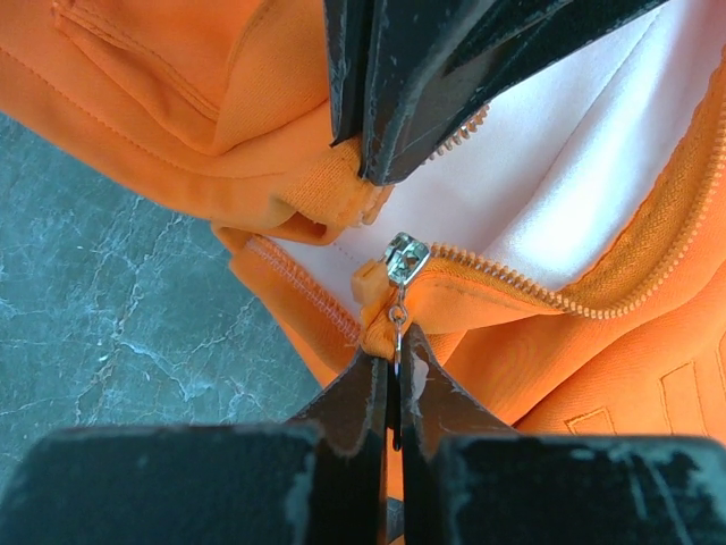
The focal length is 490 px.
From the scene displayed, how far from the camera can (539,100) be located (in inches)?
5.92

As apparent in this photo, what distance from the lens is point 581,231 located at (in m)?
0.143

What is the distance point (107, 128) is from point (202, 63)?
40 mm

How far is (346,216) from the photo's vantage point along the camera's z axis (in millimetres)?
113

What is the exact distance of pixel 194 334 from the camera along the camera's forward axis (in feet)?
0.743

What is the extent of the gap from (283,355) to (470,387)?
0.088 meters

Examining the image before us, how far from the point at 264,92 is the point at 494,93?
0.077 metres

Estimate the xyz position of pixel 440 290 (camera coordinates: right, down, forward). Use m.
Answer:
(0.022, 0.005, 0.135)

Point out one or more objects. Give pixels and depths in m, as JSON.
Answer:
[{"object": "zipper teeth", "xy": [723, 151], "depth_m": 0.134}, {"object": "silver slider", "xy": [406, 259], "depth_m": 0.124}]

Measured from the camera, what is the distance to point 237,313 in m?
0.224

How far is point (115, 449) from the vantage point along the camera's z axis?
3.5 cm

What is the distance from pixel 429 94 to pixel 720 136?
0.358 feet

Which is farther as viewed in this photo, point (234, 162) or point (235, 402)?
point (235, 402)

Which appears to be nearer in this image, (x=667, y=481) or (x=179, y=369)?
(x=667, y=481)

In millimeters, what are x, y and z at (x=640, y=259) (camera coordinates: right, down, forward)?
(83, -4, 141)

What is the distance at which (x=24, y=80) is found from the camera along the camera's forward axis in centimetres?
15.9

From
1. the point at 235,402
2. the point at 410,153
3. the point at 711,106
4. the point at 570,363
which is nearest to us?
the point at 410,153

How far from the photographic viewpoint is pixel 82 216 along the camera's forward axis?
22.9cm
